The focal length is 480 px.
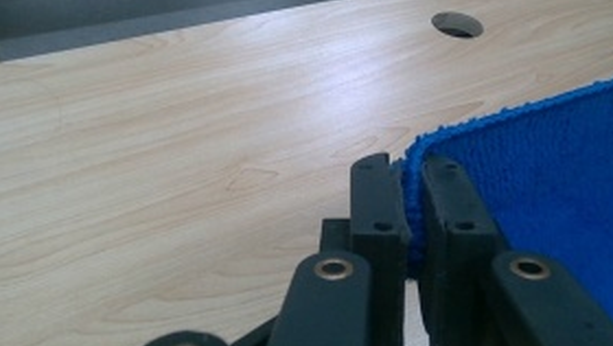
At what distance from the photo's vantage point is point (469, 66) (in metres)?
0.386

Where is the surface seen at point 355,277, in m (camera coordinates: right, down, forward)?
(0.007, 0.015, 0.069)

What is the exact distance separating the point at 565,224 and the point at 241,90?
248mm

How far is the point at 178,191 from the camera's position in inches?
11.11

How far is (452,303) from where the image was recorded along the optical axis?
0.077m

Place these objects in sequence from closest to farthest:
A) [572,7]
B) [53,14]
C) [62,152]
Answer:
[62,152]
[572,7]
[53,14]

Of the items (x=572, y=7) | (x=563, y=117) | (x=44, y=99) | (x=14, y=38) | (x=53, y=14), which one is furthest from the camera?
(x=53, y=14)

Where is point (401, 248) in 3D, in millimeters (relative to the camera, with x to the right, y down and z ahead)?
(16, 12, 77)

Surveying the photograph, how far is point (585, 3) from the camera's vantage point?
1.580ft

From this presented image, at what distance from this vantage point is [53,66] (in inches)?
14.28

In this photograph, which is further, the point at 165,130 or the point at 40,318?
the point at 165,130

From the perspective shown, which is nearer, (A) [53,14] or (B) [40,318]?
(B) [40,318]

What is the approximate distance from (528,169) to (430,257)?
7.3cm

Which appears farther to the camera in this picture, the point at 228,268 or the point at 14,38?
the point at 14,38

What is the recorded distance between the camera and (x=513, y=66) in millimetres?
389

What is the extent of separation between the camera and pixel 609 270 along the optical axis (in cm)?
17.6

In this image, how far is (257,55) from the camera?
0.383 meters

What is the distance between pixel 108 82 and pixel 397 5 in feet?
0.883

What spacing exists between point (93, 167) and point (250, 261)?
0.117 meters

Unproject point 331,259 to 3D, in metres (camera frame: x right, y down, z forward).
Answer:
(0.004, 0.013, 0.073)

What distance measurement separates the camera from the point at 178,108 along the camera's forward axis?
1.098 feet

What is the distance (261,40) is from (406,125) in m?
0.149

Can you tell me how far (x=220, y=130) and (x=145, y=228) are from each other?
3.38 inches
